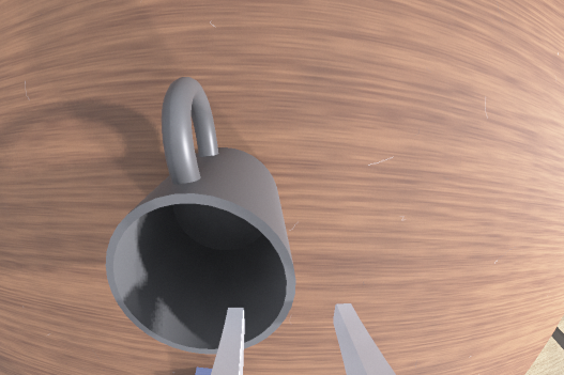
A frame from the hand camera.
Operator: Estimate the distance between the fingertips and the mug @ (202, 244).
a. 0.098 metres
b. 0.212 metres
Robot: a. 0.098 metres
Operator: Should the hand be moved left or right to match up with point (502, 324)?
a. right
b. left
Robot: a. right
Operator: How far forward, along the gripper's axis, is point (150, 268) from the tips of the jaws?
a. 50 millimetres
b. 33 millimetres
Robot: b. 33 millimetres
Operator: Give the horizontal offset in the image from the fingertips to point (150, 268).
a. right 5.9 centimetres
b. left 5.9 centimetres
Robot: b. left 5.9 centimetres
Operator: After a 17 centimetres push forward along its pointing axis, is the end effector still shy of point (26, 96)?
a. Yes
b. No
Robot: b. No
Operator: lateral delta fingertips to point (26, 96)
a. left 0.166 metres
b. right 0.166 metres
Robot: a. left 0.166 metres
